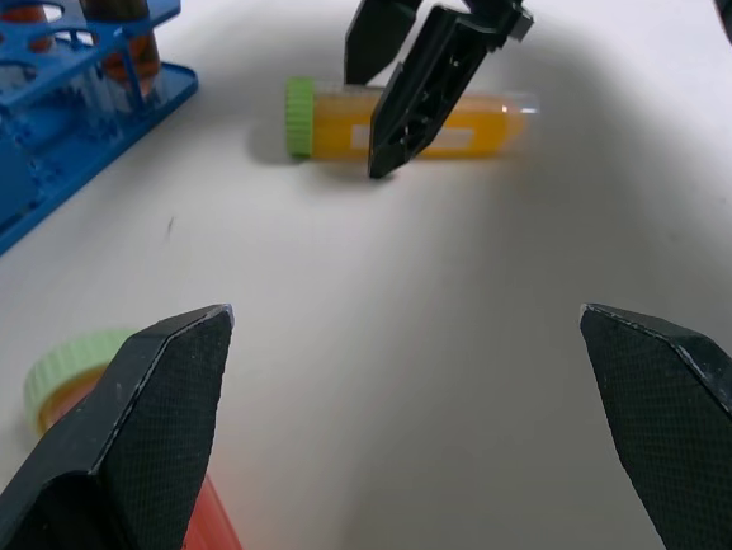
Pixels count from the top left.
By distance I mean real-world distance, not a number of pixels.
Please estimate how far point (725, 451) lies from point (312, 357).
11.7 cm.
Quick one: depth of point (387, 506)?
13.1 cm.
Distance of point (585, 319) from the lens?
10.1 cm.
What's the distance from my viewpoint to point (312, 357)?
16.2 cm.
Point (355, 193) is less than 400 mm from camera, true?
Yes.
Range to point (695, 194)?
23.7 cm.
